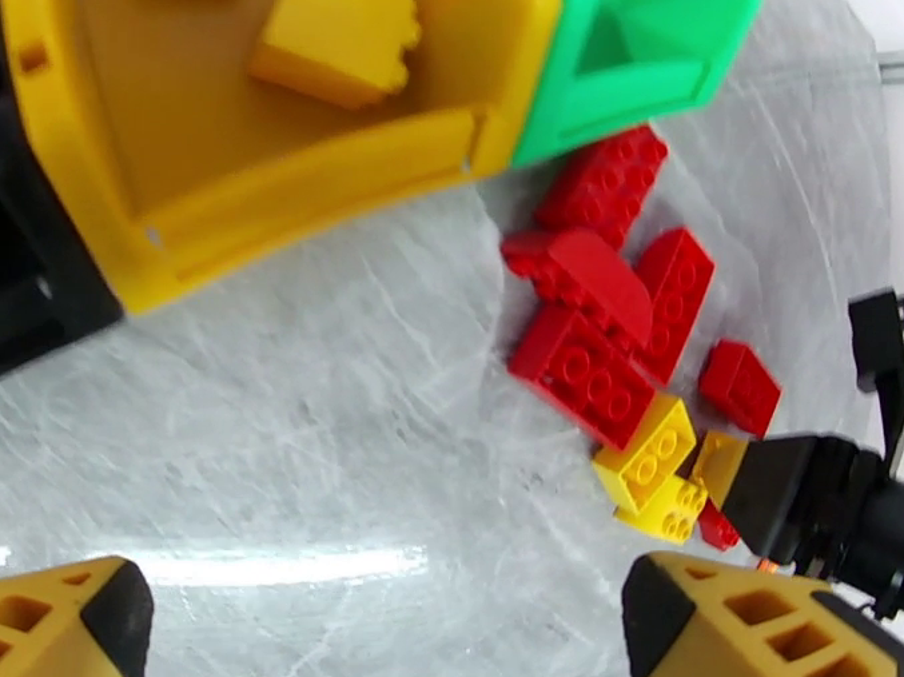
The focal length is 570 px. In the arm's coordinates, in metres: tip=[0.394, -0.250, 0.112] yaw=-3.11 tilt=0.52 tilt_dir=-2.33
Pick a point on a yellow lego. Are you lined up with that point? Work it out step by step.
Yellow lego: at (337, 35)
Where the gripper would land: (280, 426)
Offset right in the picture ≈ 0.009 m
Offset up in the picture ≈ 0.119 m
Picture right, in the arm's axes = (cos(yaw), sin(yaw)) = (cos(-3.11), sin(-3.11)) = (-1.000, -0.032)
Picture up, in the arm's axes = (-sin(yaw), cos(yaw)) = (0.032, -1.000)
Move = offset right * picture right + offset up * picture up = 0.009 * (-1.000, -0.032) + 0.119 * (0.032, -1.000) = (-0.005, -0.119) m
Target = tip + move = (0.394, -0.250) + (-0.005, -0.119) = (0.389, -0.369) m
Distance to move = sqrt((-0.005)^2 + (-0.119)^2) = 0.119 m
Lined up (within 0.02 m)? 0.119 >= 0.02, so no
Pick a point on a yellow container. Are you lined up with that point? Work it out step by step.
Yellow container: at (188, 167)
Where the gripper would land: (280, 426)
Offset right in the picture ≈ -0.028 m
Offset up in the picture ≈ 0.085 m
Picture right, in the arm's axes = (cos(yaw), sin(yaw)) = (cos(-3.11), sin(-3.11)) = (-1.000, -0.032)
Picture up, in the arm's axes = (-sin(yaw), cos(yaw)) = (0.032, -1.000)
Move = offset right * picture right + offset up * picture up = -0.028 * (-1.000, -0.032) + 0.085 * (0.032, -1.000) = (0.031, -0.084) m
Target = tip + move = (0.394, -0.250) + (0.031, -0.084) = (0.425, -0.334) m
Distance to move = sqrt(0.031^2 + (-0.084)^2) = 0.090 m
Lined up (within 0.02 m)? 0.090 >= 0.02, so no
